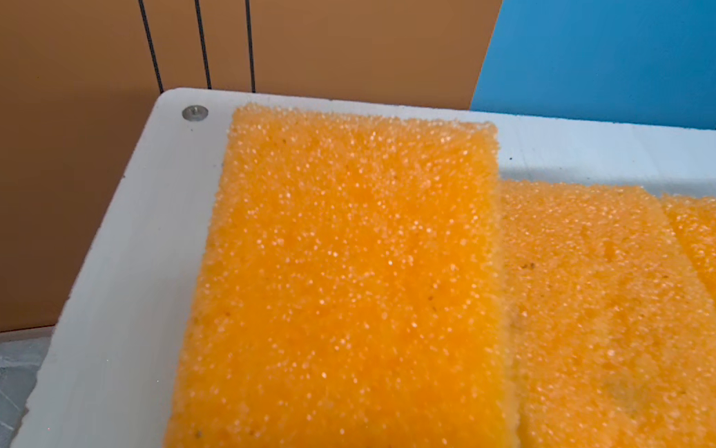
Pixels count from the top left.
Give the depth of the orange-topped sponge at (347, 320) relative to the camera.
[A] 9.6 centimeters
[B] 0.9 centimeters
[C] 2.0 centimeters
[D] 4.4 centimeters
[A] 9.6 centimeters
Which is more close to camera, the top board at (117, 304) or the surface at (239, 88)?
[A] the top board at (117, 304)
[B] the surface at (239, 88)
[A] the top board at (117, 304)
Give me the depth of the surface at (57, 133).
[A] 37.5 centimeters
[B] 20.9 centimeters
[A] 37.5 centimeters
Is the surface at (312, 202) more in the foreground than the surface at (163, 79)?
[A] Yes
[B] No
[A] Yes
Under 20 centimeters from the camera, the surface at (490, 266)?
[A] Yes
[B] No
[A] Yes
